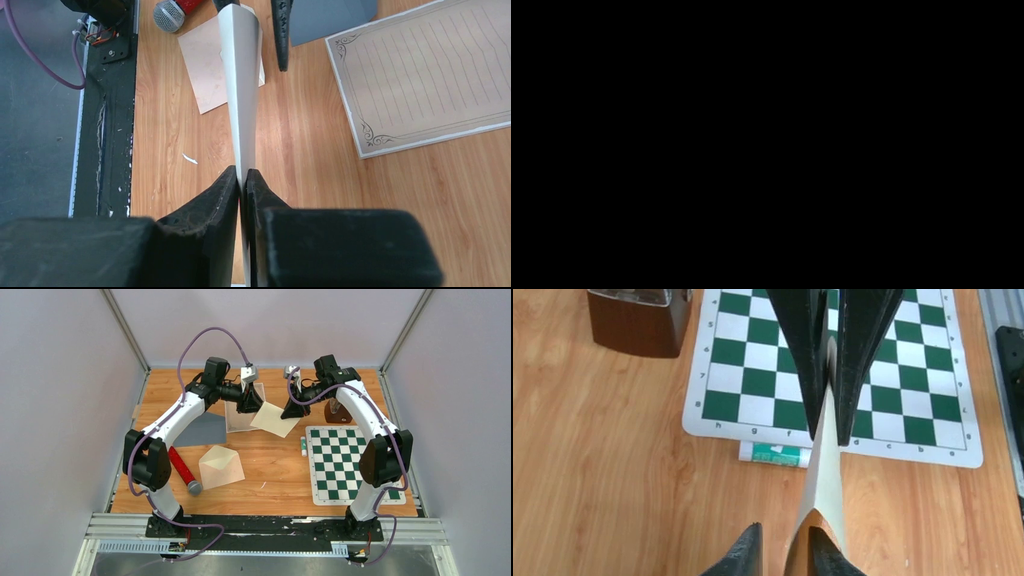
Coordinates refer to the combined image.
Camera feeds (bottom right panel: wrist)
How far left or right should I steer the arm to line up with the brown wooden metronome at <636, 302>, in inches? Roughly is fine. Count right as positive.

-6

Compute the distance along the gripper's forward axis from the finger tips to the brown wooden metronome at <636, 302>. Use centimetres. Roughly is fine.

30

